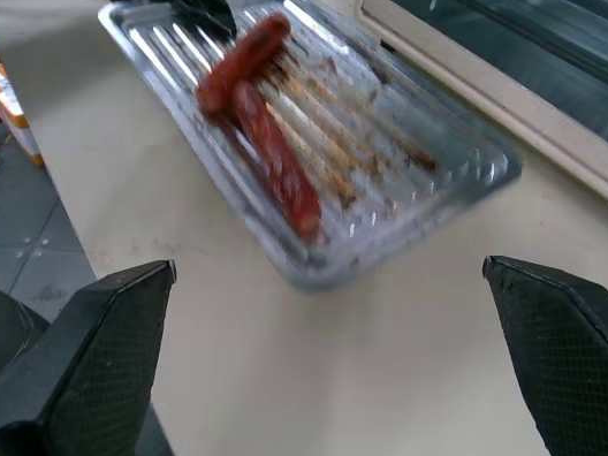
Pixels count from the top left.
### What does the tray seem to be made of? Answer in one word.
Metal

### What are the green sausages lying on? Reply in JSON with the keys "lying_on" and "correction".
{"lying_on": "a ridged tray", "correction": "The sausages are reddish-brown, not green."}

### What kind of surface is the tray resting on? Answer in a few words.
A pale, cream-coloured countertop

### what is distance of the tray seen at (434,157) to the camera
around 26.2 centimetres

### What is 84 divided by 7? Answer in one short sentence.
84 divided by 7 is 12.

